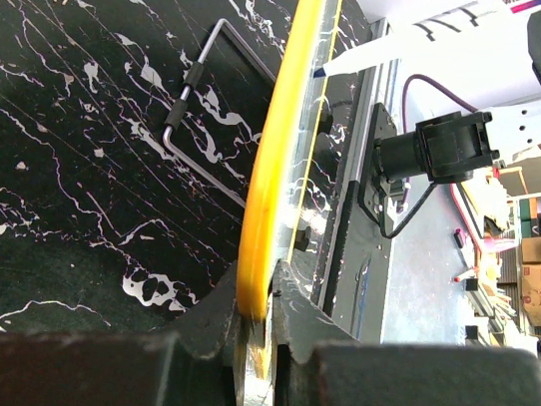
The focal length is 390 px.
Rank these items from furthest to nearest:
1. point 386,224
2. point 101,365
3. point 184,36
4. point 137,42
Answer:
point 386,224
point 184,36
point 137,42
point 101,365

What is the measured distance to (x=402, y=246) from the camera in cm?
61.8

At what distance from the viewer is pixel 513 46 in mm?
726

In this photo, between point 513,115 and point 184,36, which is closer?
point 184,36

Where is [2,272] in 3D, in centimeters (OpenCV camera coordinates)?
(-14.3, 3.7, 20.0)

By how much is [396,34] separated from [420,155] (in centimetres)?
40.7

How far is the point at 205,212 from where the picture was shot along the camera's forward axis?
1.043ft

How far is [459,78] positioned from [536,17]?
733 millimetres

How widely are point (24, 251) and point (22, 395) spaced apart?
0.215 metres

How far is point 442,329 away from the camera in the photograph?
2.325 ft

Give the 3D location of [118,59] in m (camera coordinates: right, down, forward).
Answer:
(-0.109, -0.103, 0.279)

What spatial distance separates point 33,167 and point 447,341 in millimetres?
738

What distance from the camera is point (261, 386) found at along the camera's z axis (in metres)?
0.329

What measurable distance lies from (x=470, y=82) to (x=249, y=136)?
64.9 centimetres

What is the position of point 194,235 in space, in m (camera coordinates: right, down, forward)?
(-0.060, 0.026, 0.305)

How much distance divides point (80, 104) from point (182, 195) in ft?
0.311

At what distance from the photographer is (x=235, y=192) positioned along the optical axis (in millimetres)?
348

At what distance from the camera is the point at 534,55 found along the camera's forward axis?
188mm

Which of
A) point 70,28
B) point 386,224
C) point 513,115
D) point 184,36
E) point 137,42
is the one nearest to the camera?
point 70,28

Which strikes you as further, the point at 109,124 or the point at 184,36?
the point at 184,36

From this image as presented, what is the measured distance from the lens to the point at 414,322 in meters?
0.610

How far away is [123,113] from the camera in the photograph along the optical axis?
27.4 cm

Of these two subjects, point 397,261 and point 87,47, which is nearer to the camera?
point 87,47
